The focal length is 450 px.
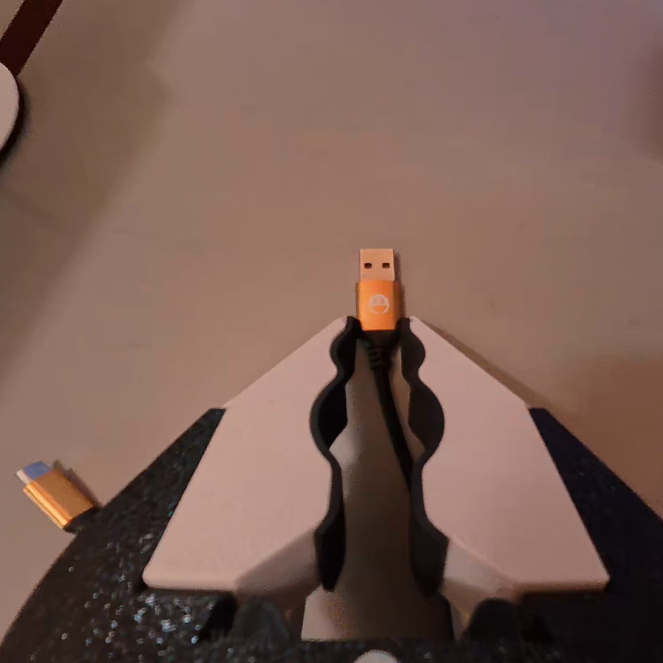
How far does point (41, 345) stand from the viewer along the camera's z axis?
19.3 cm

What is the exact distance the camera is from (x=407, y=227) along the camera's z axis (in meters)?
0.163

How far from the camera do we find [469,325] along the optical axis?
148mm

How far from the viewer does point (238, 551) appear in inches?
2.64

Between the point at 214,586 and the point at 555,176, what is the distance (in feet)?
0.513

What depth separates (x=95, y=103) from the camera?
21.6cm

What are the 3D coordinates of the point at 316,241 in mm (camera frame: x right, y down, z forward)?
(-4, -32, 171)

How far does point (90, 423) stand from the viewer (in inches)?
7.05

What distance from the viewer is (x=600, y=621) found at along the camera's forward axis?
5.3 centimetres

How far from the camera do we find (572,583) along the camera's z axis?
0.057m

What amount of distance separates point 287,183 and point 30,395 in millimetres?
130

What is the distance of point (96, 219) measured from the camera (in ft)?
0.660

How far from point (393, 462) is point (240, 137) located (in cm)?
13.9

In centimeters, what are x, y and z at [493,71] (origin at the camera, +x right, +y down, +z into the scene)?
(6.0, -9.4, 16.8)

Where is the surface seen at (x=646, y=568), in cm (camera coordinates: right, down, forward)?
(4.6, 3.4, 5.8)
